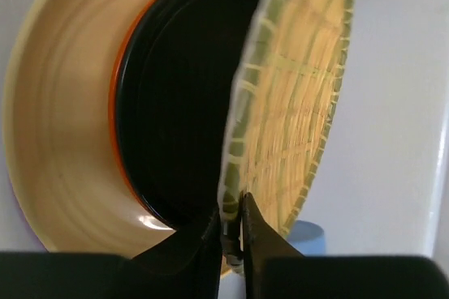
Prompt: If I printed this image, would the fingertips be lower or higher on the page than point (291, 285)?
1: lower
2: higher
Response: 2

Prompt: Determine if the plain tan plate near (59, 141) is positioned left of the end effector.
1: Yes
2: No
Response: 1

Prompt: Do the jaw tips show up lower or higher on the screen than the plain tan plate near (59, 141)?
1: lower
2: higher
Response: 1

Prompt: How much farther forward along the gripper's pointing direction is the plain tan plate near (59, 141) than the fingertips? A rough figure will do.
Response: 27 millimeters.

